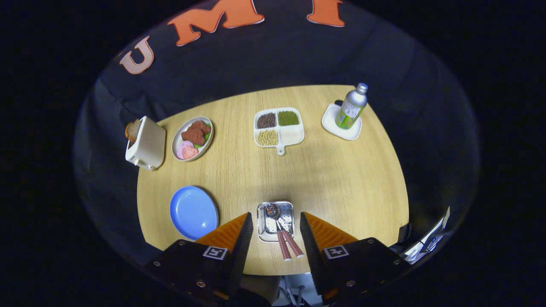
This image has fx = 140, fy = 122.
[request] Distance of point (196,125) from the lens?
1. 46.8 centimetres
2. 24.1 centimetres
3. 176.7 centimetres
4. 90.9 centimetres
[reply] 1.
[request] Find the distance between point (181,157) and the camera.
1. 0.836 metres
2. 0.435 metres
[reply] 2.
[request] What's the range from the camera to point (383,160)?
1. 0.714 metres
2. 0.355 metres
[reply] 2.
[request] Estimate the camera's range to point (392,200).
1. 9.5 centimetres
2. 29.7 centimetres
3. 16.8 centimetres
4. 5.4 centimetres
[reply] 2.
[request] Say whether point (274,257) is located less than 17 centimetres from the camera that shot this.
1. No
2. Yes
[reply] 1.
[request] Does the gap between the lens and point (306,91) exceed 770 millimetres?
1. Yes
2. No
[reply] 2.
